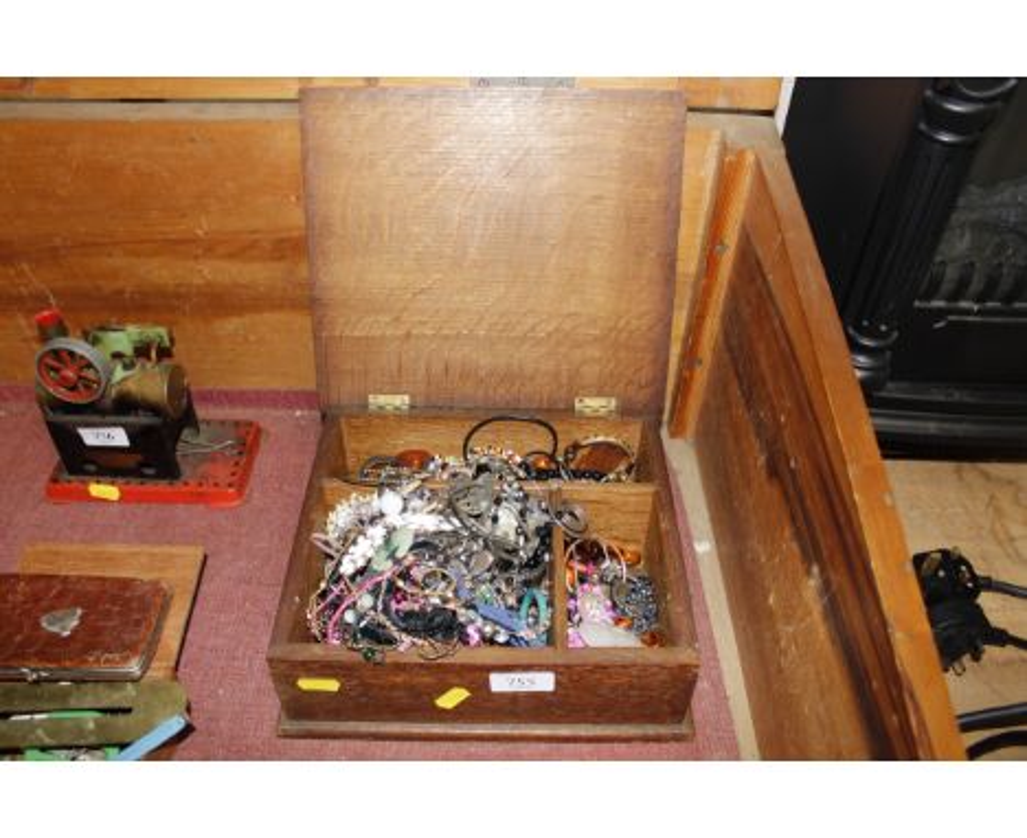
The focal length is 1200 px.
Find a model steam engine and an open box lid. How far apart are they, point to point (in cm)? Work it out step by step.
Model steam engine: pixel (113, 398), depth ~ 87.7 cm
Open box lid: pixel (494, 246), depth ~ 87.8 cm
Gap in the image plane ~ 30.1 cm
Depth gap = 87.8 - 87.7 = 0.1 cm
Distance = sqrt(gap in the image plane**2 + depth gap**2) = sqrt(30.1**2 + 0.1**2) = 30.1 cm
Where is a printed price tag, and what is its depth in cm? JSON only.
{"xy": [521, 681], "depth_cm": 76.5}
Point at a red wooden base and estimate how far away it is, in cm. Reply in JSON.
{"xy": [194, 481], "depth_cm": 95.0}
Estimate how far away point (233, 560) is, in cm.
91.8
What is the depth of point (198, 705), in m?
0.834
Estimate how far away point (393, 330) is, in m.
0.902
